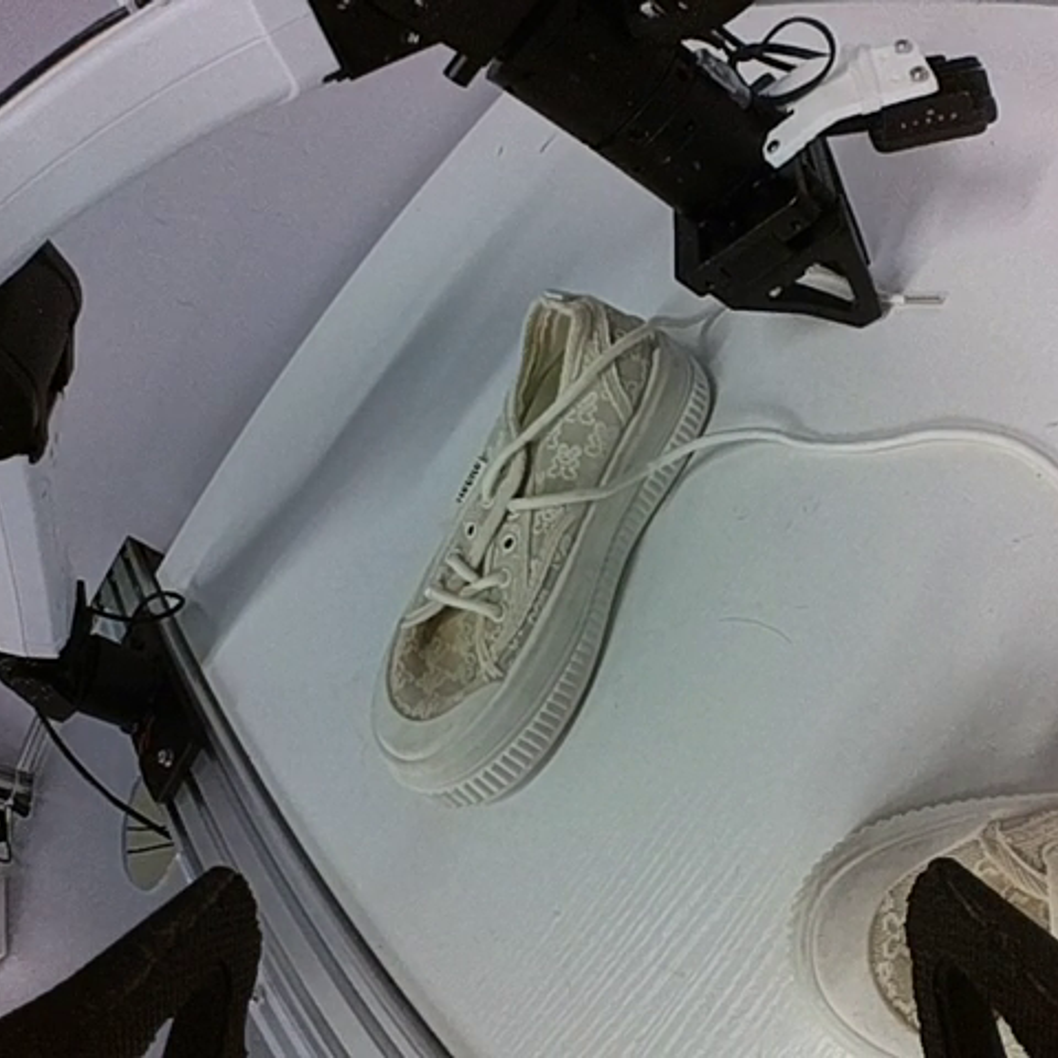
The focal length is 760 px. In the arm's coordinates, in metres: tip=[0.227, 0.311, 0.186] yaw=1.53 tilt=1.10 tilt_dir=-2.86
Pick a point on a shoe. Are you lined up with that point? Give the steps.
Shoe: at (494, 651)
Where the gripper would land, going straight down: (841, 912)
Error right in the image ≈ -0.131 m
Error up in the image ≈ 0.114 m
Image right, in the arm's axes = (cos(yaw), sin(yaw)) = (cos(1.53), sin(1.53)) = (0.041, 0.999)
Image up, in the arm's axes = (-sin(yaw), cos(yaw)) = (-0.999, 0.041)
Move = error right × image right + error up × image up = -0.131 × (0.041, 0.999) + 0.114 × (-0.999, 0.041) = (-0.119, -0.126) m
New position = tip + move = (0.227, 0.311) + (-0.119, -0.126) = (0.108, 0.185) m
Length of the move = √((-0.119)² + (-0.126)²) = 0.173 m
Lined up (within 0.02 m)? 0.173 ≥ 0.02, so no
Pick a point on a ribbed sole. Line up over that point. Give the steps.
Ribbed sole: at (527, 750)
Where the gripper would land, going straight down: (841, 912)
Error right in the image ≈ -0.137 m
Error up in the image ≈ 0.079 m
Image right, in the arm's axes = (cos(yaw), sin(yaw)) = (cos(1.53), sin(1.53)) = (0.041, 0.999)
Image up, in the arm's axes = (-sin(yaw), cos(yaw)) = (-0.999, 0.041)
Move = error right × image right + error up × image up = -0.137 × (0.041, 0.999) + 0.079 × (-0.999, 0.041) = (-0.085, -0.134) m
New position = tip + move = (0.227, 0.311) + (-0.085, -0.134) = (0.142, 0.177) m
Length of the move = √((-0.085)² + (-0.134)²) = 0.159 m
Lined up to begin with (within 0.02 m)? 0.159 ≥ 0.02, so no
